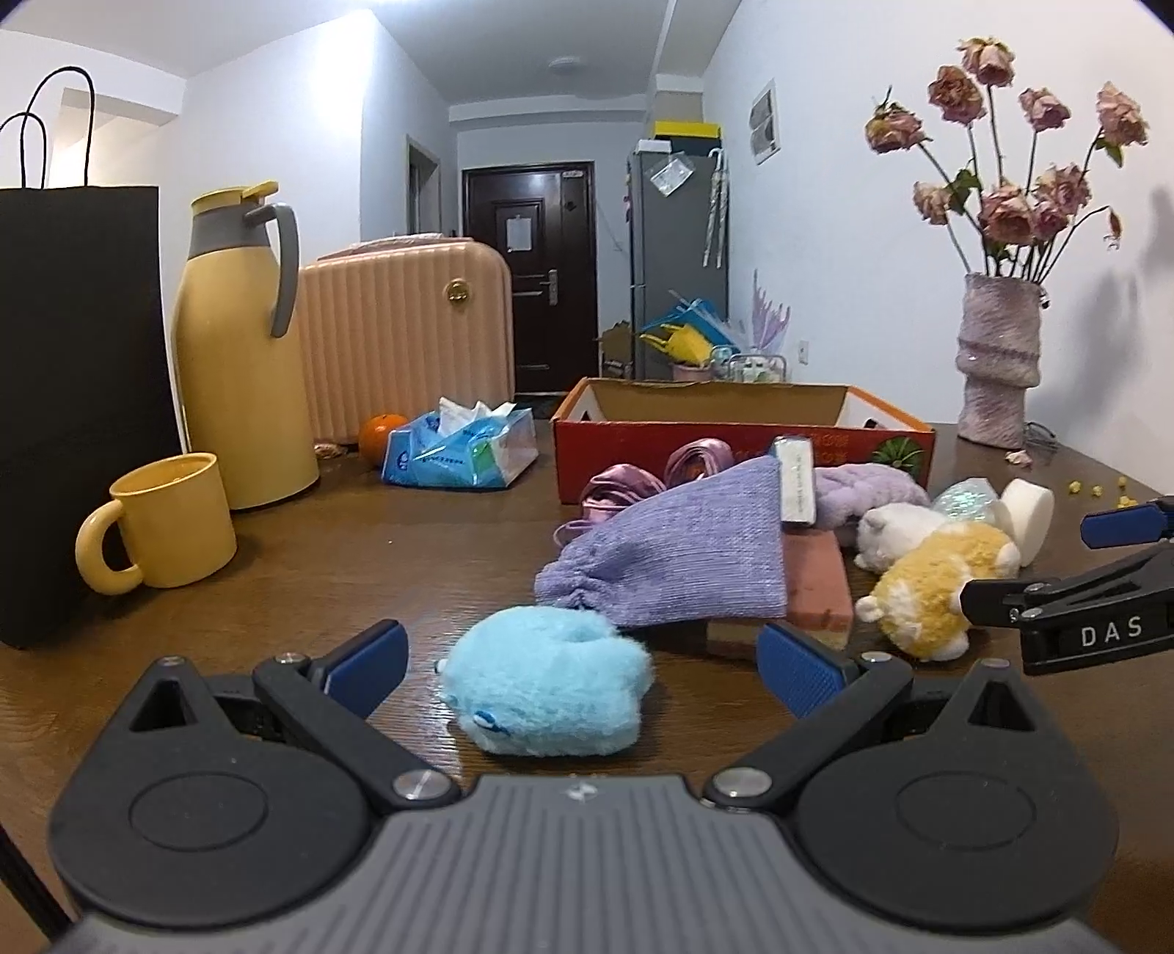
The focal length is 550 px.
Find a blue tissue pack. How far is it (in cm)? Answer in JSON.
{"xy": [461, 455], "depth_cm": 47.7}
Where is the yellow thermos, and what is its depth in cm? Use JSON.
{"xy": [238, 352], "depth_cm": 39.9}
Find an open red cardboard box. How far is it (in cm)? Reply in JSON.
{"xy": [742, 430], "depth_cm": 40.3}
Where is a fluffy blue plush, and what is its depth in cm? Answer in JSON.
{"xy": [546, 679], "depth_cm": 19.2}
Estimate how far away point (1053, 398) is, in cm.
65.1
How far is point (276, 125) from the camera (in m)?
2.115
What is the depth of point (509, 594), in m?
0.314
